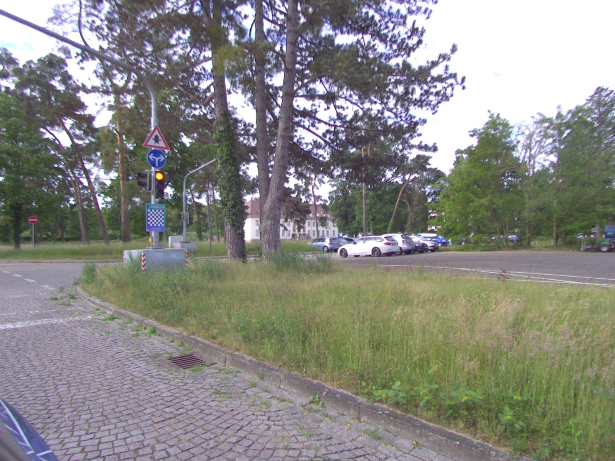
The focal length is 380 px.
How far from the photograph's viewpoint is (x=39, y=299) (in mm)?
10375

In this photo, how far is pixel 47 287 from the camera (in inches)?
518

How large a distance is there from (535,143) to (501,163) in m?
2.88

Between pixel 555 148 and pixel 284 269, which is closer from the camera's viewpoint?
pixel 284 269

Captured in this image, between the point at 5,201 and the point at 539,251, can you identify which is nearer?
the point at 539,251

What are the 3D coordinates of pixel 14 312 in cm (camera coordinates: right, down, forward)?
(-636, 173, 850)

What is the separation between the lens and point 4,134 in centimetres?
3359

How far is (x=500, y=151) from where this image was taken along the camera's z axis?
93.1 ft

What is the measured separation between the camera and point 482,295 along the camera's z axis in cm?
681

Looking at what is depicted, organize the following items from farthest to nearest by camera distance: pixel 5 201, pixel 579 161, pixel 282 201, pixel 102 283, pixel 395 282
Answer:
pixel 5 201 → pixel 579 161 → pixel 282 201 → pixel 102 283 → pixel 395 282

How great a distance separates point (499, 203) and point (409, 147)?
15.4m

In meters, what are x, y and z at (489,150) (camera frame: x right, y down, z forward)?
(14.14, -6.08, 29.50)

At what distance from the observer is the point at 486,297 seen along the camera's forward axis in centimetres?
681

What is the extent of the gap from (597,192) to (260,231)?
20.5m

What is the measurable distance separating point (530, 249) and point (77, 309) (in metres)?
28.7

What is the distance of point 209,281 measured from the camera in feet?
34.2

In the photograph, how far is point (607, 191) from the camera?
24.0 meters

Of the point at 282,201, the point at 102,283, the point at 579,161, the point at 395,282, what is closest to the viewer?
the point at 395,282

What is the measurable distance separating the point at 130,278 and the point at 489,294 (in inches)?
297

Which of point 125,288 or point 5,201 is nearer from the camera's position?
point 125,288

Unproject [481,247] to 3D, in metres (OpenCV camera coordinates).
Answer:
(13.98, 1.32, 30.43)

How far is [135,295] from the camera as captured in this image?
850cm

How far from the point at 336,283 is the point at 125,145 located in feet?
105
